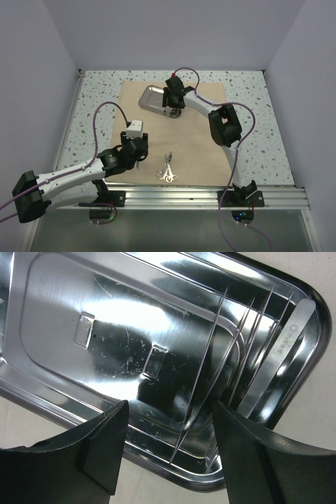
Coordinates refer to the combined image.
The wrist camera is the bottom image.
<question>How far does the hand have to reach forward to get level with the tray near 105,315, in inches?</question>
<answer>2.0 inches more.</answer>
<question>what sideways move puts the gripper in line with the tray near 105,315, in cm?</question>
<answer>4.7 centimeters left or so.</answer>
